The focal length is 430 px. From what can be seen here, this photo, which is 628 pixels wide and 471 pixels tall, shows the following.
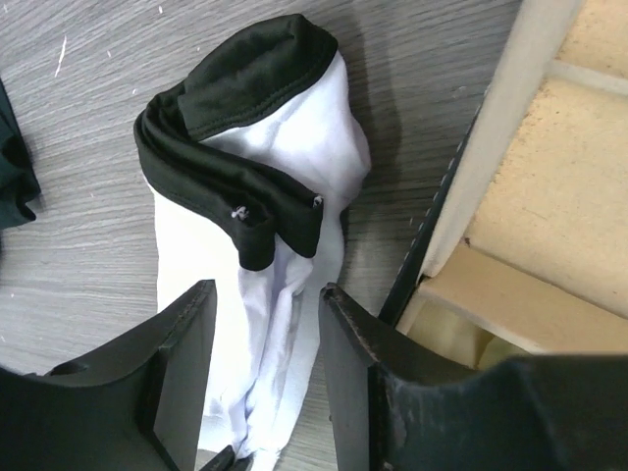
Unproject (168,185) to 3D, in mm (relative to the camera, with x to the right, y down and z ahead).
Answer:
(-56, -19, 159)

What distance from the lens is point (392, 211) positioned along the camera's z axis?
16.8cm

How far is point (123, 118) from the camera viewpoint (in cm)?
22.0

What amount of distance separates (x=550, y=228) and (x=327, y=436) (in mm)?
146

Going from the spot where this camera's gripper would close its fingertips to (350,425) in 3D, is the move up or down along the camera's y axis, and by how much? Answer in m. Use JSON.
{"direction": "down", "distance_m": 0.023}

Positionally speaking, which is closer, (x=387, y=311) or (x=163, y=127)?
(x=387, y=311)

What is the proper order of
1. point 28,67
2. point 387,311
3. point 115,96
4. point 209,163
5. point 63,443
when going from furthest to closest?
point 28,67
point 115,96
point 209,163
point 387,311
point 63,443

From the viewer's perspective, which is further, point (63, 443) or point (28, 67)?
point (28, 67)

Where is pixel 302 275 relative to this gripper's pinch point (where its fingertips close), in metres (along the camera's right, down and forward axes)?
(0.013, -0.004, 0.020)

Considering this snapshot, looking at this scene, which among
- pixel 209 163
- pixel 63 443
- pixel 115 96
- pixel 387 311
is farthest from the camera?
pixel 115 96

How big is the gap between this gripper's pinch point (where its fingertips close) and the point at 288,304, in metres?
0.027

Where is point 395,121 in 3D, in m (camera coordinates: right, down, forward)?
(0.029, -0.042, 0.158)

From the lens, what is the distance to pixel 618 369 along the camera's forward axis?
0.119 ft

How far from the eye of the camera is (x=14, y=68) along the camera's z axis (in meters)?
0.251

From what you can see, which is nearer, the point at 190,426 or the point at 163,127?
the point at 190,426

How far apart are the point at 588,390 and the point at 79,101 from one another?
10.51 inches

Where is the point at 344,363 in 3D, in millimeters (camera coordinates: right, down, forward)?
(7, 31, 102)

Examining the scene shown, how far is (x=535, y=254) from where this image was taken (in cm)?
14.5

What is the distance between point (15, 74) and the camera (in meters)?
0.253

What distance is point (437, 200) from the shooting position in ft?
0.366

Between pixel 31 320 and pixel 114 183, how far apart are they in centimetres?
18.6

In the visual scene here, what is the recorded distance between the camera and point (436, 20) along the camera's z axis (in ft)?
0.469

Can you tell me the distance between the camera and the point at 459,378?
0.227ft

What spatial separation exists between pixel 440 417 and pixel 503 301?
80 millimetres

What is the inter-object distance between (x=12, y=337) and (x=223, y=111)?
0.355m

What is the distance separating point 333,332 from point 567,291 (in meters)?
0.081

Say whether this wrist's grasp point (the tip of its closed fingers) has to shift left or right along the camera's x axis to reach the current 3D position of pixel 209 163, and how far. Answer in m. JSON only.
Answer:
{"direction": "left", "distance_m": 0.021}
